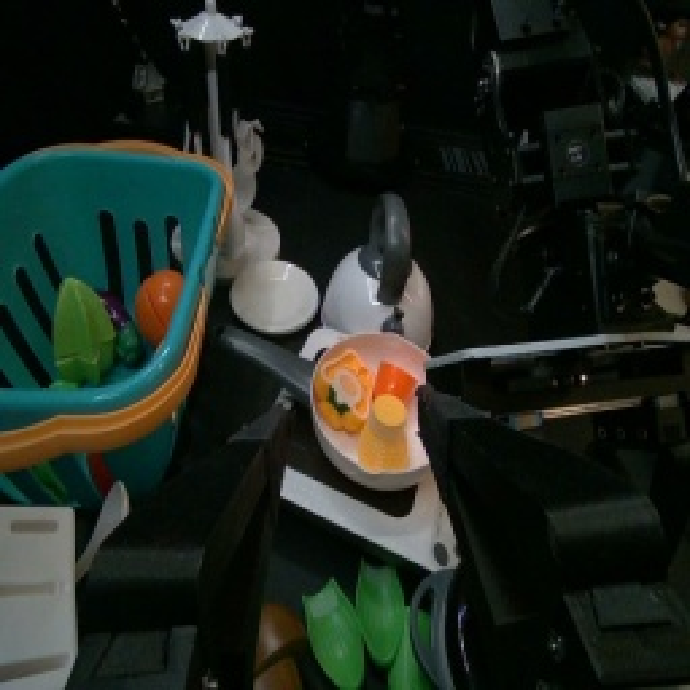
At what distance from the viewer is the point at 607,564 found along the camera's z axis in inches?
2.81

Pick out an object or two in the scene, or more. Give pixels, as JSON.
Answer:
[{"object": "pan", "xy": [375, 405]}, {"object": "kettle", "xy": [375, 278]}]

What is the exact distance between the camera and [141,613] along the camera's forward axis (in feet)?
0.224

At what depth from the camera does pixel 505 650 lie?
9.9cm
